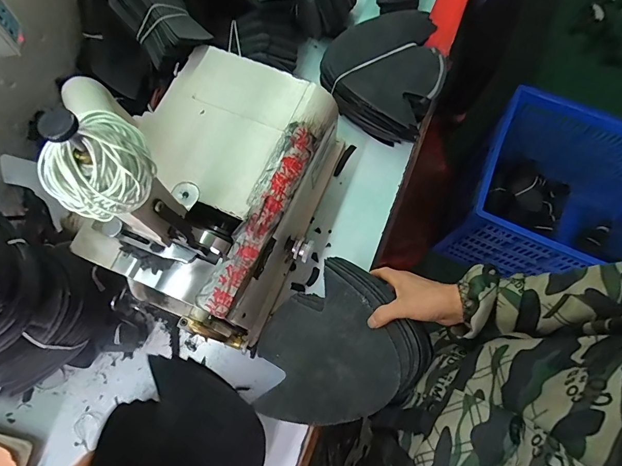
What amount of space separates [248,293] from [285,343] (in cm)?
10.3

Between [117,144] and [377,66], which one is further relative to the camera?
[377,66]

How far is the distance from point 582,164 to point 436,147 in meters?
0.486

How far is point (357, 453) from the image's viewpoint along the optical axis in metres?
0.553

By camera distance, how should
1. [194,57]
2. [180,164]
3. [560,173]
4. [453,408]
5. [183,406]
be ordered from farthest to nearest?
1. [560,173]
2. [194,57]
3. [180,164]
4. [183,406]
5. [453,408]

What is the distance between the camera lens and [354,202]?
635 mm

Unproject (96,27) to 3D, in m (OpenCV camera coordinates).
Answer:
(-0.303, -0.290, 0.533)

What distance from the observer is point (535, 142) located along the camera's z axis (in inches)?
50.21

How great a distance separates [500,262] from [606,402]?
1.079m

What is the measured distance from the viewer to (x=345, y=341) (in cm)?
47.5

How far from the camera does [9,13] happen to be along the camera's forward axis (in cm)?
43.0

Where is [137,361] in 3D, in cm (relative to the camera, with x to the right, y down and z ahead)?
(-25.7, 19.2, 53.5)

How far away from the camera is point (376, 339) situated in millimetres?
465

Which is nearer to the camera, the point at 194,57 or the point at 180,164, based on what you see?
the point at 180,164

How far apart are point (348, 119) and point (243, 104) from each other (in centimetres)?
21.8

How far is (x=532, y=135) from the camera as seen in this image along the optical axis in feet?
4.149

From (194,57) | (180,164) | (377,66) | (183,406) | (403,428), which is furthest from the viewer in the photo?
(377,66)

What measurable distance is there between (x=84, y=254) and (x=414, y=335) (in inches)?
16.35

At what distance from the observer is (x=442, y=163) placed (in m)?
1.357

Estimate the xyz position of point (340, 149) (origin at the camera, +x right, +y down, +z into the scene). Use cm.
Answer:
(5.0, -14.4, 63.8)

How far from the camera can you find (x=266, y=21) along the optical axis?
2.047ft

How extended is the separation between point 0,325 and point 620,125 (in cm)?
145.9
